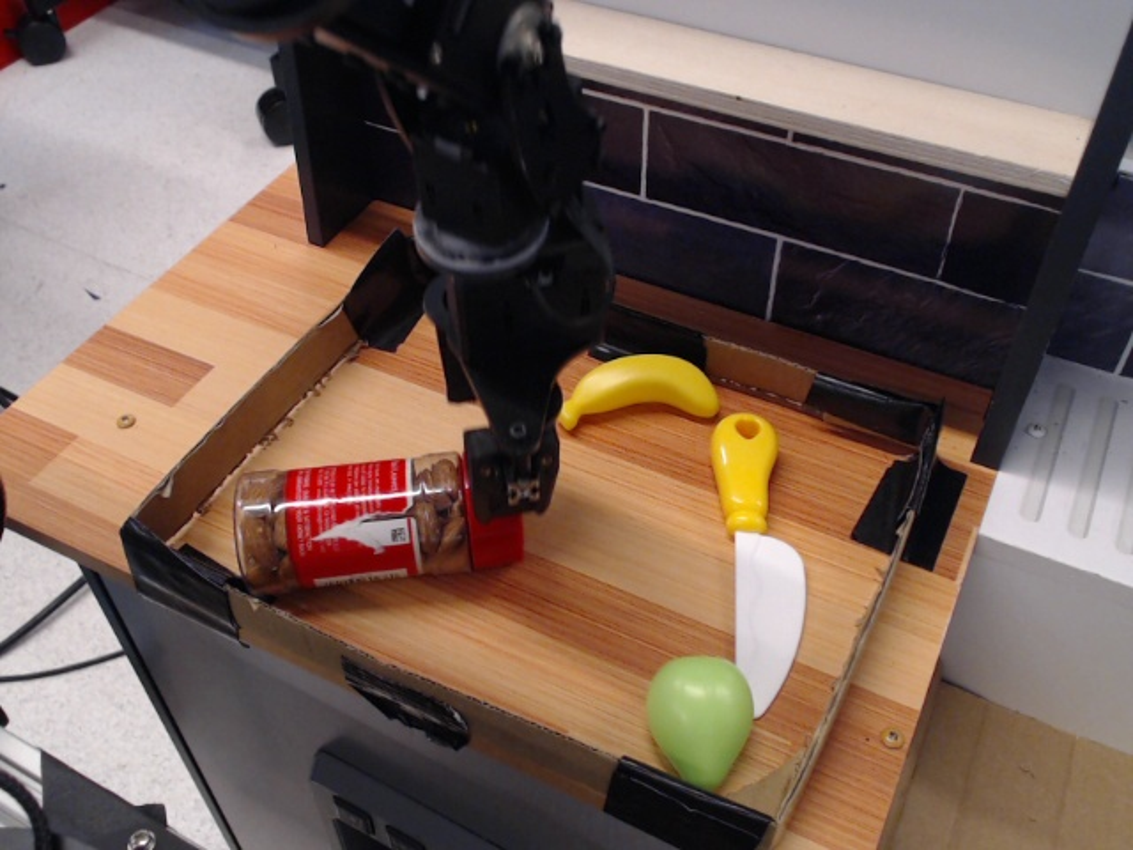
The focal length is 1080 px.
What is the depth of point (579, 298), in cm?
32.9
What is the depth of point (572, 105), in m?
0.278
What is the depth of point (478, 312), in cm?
32.1
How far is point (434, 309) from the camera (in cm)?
37.8
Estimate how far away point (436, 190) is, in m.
0.293
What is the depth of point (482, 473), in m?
0.341
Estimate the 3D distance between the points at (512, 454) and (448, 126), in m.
0.096
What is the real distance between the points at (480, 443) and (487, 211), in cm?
8.1
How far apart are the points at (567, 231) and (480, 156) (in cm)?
4.4
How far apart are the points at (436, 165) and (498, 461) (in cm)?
9.6
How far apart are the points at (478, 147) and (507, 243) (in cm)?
2.9
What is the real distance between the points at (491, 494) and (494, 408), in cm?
3.6
